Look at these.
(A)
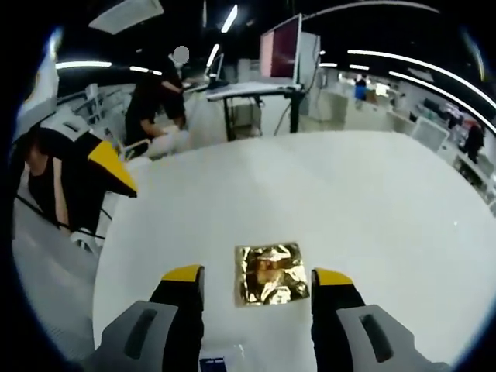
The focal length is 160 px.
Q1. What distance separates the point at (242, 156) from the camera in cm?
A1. 32.2 cm

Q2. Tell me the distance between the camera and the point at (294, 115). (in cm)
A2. 59.1 cm

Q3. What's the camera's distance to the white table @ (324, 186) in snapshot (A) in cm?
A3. 23.9 cm

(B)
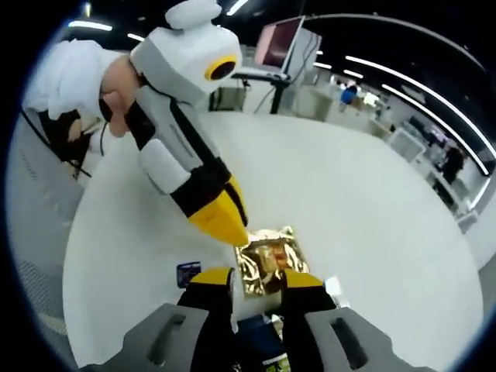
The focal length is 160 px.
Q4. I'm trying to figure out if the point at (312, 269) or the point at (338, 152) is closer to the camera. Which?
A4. The point at (312, 269)

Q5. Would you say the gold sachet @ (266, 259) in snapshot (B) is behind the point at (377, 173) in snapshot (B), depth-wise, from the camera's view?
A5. No

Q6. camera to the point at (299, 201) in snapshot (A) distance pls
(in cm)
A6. 21.4 cm

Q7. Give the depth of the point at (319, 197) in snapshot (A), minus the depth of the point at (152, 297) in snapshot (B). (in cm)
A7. 13.1 cm

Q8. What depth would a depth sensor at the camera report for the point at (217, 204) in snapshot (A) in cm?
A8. 21.6 cm

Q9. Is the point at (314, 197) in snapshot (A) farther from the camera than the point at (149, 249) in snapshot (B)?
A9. Yes

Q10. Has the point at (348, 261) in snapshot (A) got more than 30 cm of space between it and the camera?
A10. No

